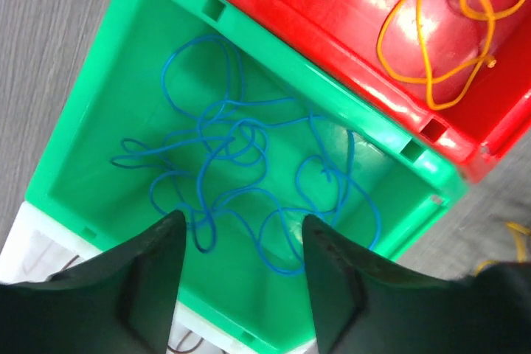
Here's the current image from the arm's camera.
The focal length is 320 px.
Which is in closer range of the fingertips, the green plastic bin seen at (90, 195) or the red bin seen at (494, 105)?

The green plastic bin.

